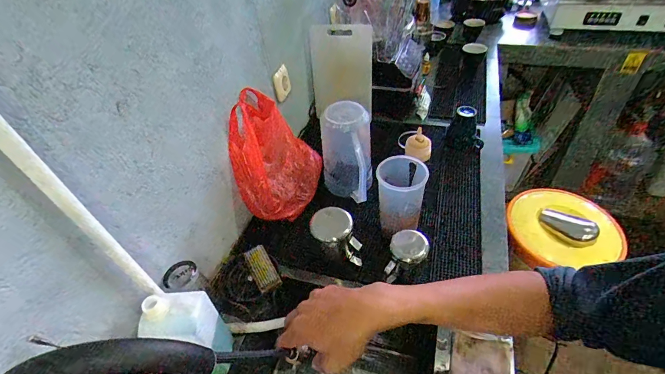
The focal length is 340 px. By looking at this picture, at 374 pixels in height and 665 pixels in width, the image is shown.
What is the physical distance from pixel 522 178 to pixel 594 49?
0.761 metres

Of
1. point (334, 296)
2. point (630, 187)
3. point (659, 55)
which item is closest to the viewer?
point (334, 296)

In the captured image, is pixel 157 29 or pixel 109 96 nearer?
pixel 109 96

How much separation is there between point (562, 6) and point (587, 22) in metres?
0.206

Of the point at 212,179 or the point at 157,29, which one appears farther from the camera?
the point at 212,179

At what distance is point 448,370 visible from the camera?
59.5 centimetres

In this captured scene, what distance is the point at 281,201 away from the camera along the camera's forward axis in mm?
804

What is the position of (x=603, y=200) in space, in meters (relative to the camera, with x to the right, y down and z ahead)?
(1.720, 0.087, 2.161)

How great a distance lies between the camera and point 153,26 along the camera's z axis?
1.684 ft

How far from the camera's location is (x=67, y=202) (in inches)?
15.73

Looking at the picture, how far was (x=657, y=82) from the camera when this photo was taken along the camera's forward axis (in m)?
1.614

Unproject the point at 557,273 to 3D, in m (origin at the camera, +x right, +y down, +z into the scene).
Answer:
(0.290, 0.111, 0.440)

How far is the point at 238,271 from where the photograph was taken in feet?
2.394

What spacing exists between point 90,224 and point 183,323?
7.64 inches

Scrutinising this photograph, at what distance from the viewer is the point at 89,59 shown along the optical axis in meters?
0.424

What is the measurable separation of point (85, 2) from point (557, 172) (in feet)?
7.810

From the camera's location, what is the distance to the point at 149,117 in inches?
20.82

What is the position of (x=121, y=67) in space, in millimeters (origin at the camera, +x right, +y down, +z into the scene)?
(-291, -165, 470)

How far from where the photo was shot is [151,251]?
57.4 cm

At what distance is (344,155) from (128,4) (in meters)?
0.515

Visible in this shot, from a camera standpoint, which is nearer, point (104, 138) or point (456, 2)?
point (104, 138)

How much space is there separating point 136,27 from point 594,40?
179.6 centimetres

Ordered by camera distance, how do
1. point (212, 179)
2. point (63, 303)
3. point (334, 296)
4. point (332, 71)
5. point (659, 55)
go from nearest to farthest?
1. point (334, 296)
2. point (63, 303)
3. point (212, 179)
4. point (332, 71)
5. point (659, 55)
